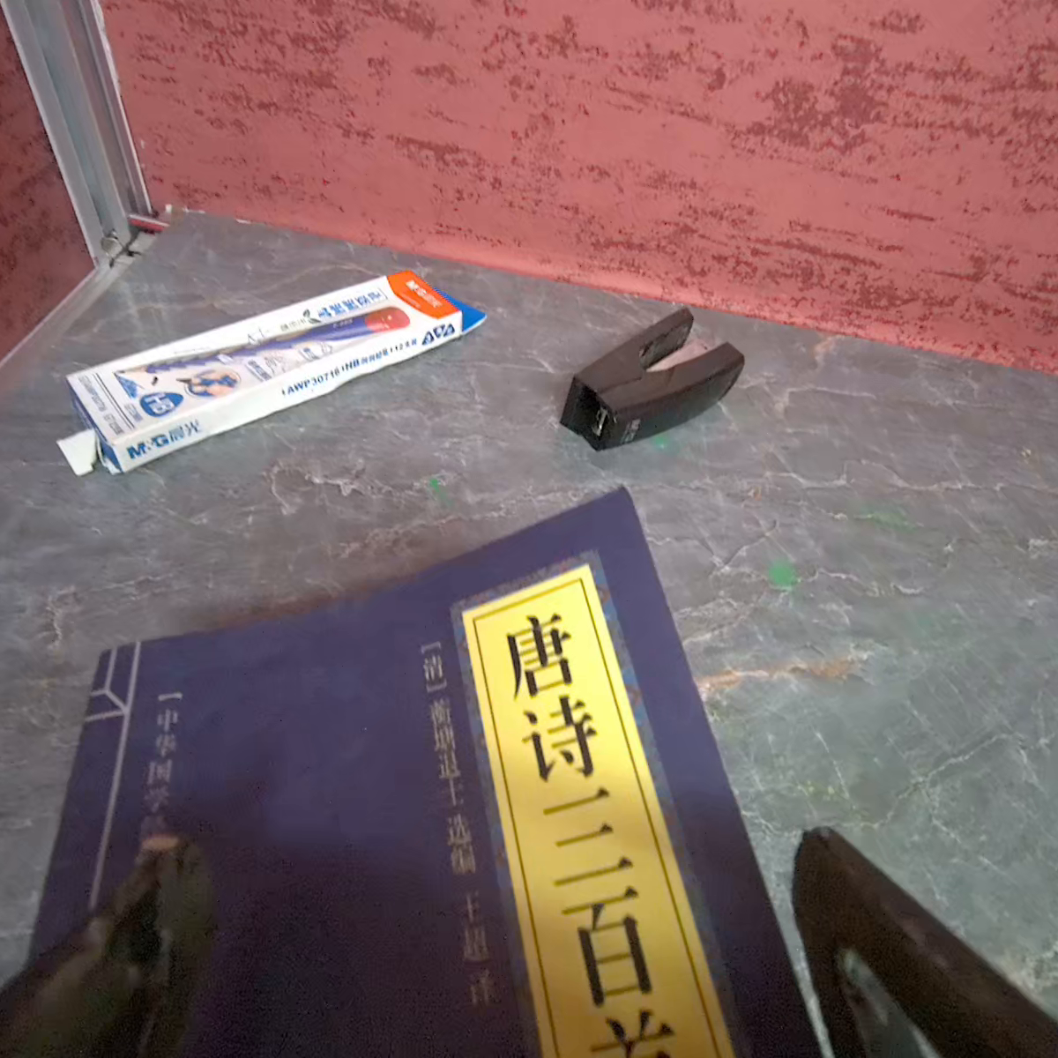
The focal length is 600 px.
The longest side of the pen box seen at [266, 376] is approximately 0.187m.
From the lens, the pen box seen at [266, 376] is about 0.271m away.
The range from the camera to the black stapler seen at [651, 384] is 0.291m.
